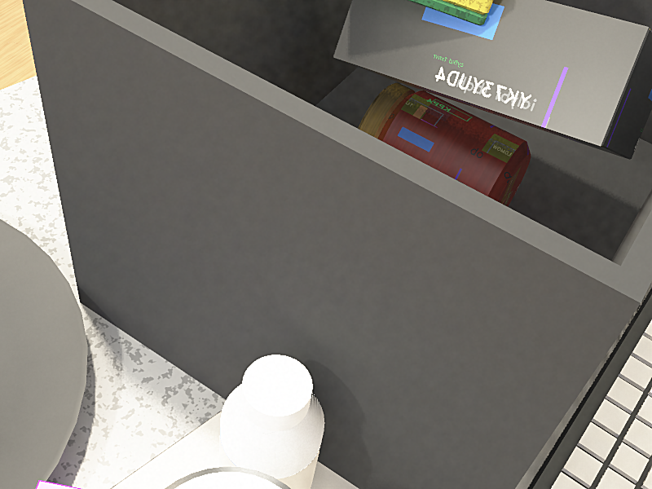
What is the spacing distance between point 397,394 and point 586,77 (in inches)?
7.53

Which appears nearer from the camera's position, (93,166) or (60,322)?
(93,166)

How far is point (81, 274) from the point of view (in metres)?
0.467

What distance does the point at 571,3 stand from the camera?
0.608 meters

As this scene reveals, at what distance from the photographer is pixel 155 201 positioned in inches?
14.73

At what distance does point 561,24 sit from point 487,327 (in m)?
0.203

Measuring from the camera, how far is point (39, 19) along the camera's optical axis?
337mm

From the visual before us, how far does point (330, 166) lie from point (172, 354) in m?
0.212

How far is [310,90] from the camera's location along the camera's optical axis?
0.604 m

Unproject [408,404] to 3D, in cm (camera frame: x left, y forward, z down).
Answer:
(-3.6, 36.0, 6.9)

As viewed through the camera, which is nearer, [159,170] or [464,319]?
[464,319]

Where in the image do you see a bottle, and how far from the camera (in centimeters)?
(273,422), 35.0 centimeters

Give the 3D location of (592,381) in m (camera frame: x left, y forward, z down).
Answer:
(-0.159, 0.499, 0.082)

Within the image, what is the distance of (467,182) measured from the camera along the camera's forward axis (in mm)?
509

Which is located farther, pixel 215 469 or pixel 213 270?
pixel 213 270

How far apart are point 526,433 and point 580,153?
0.350m

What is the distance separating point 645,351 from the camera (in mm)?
496

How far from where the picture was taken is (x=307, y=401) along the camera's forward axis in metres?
0.352
